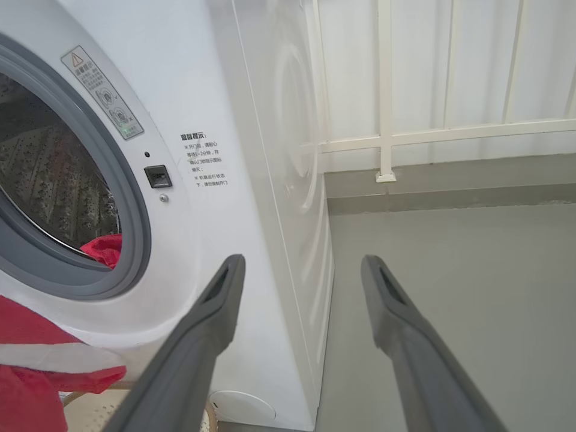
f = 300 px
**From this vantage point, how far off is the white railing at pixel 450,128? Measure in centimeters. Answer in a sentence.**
Relative to the camera, the white railing at pixel 450,128 sits at a depth of 111 cm.

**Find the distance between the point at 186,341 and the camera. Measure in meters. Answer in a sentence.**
The camera sees the point at 186,341 at a depth of 0.07 m.

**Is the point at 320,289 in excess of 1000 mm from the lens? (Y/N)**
N.

